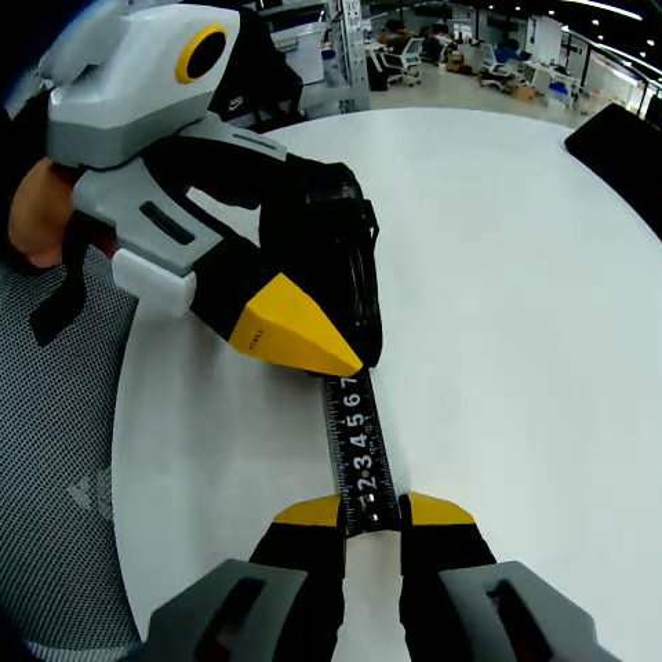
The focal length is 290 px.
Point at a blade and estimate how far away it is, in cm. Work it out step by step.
Position in the image: (355, 447)
Edge pixels: (335, 458), (384, 449)
Size in pixels = √((384 - 335)² + (458 - 449)²) = 50 px
Physical size ≈ 2.0 cm
Distance = focal length × physical size / size in pixels = 290 × 2.0 / 50 = 11.6 cm
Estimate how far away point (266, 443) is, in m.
0.145
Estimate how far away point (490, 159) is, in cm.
26.3
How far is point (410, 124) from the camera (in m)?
0.328
